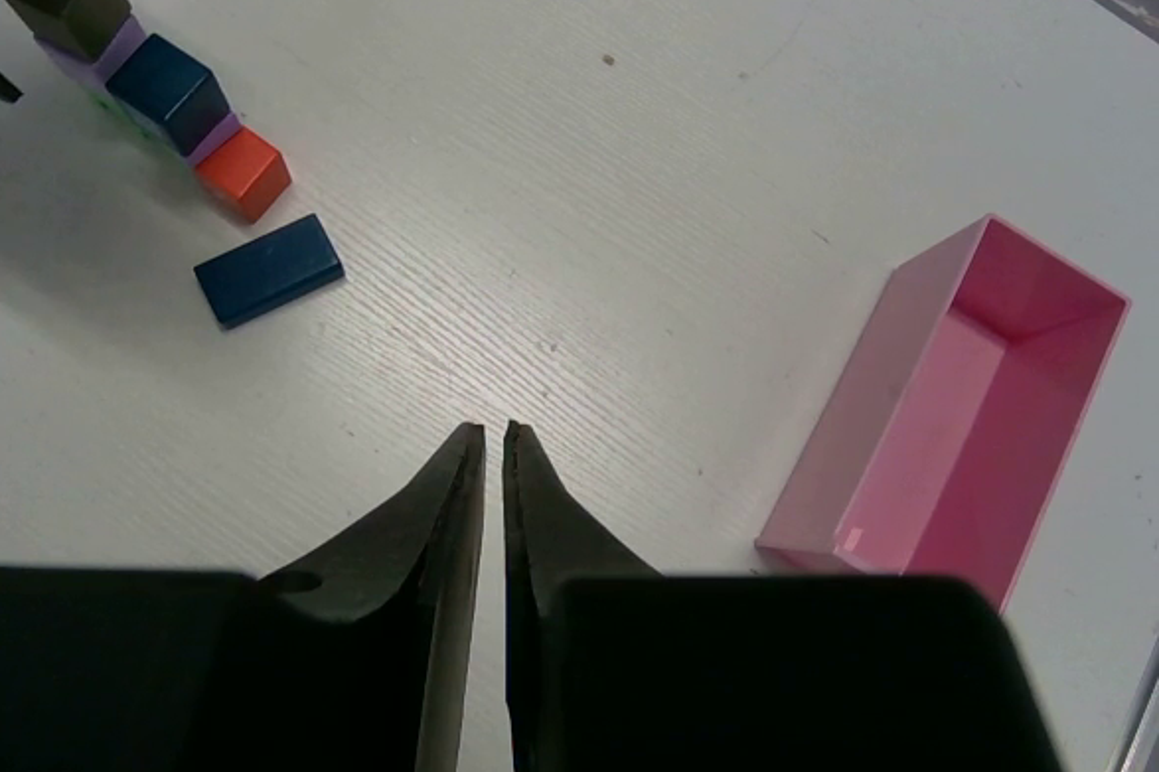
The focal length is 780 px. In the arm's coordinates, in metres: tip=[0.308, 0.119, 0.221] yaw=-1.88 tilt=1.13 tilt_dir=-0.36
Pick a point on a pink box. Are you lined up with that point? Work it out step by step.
Pink box: pixel (942, 439)
Going straight down, the gripper lands at: (459, 502)
Gap right in the picture ≈ 0.239 m
Gap up in the picture ≈ 0.035 m
Picture right, in the arm's axes = (cos(yaw), sin(yaw)) = (cos(-1.88), sin(-1.88)) = (-0.304, -0.953)
Picture up, in the arm's axes = (-sin(yaw), cos(yaw)) = (0.953, -0.304)
Move = gap right * picture right + gap up * picture up = 0.239 * (-0.304, -0.953) + 0.035 * (0.953, -0.304) = (-0.039, -0.238) m
Target = tip + move = (0.308, 0.119) + (-0.039, -0.238) = (0.269, -0.119) m
Length of the move = sqrt((-0.039)^2 + (-0.238)^2) = 0.241 m
Lined up (within 0.02 m)? 0.241 >= 0.02, so no
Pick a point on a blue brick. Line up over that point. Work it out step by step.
Blue brick: pixel (293, 261)
Going straight down, the gripper lands at: (459, 502)
Gap right in the picture ≈ -0.080 m
Gap up in the picture ≈ 0.105 m
Picture right, in the arm's axes = (cos(yaw), sin(yaw)) = (cos(-1.88), sin(-1.88)) = (-0.304, -0.953)
Picture up, in the arm's axes = (-sin(yaw), cos(yaw)) = (0.953, -0.304)
Move = gap right * picture right + gap up * picture up = -0.080 * (-0.304, -0.953) + 0.105 * (0.953, -0.304) = (0.124, 0.044) m
Target = tip + move = (0.308, 0.119) + (0.124, 0.044) = (0.432, 0.163) m
Length of the move = sqrt(0.124^2 + 0.044^2) = 0.132 m
Lined up to begin with (within 0.02 m)? 0.132 >= 0.02, so no
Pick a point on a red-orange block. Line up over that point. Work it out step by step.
Red-orange block: pixel (243, 172)
Going straight down, the gripper lands at: (459, 502)
Gap right in the picture ≈ -0.101 m
Gap up in the picture ≈ 0.140 m
Picture right, in the arm's axes = (cos(yaw), sin(yaw)) = (cos(-1.88), sin(-1.88)) = (-0.304, -0.953)
Picture up, in the arm's axes = (-sin(yaw), cos(yaw)) = (0.953, -0.304)
Move = gap right * picture right + gap up * picture up = -0.101 * (-0.304, -0.953) + 0.140 * (0.953, -0.304) = (0.164, 0.054) m
Target = tip + move = (0.308, 0.119) + (0.164, 0.054) = (0.472, 0.173) m
Length of the move = sqrt(0.164^2 + 0.054^2) = 0.173 m
Lined up to begin with (within 0.02 m)? 0.173 >= 0.02, so no
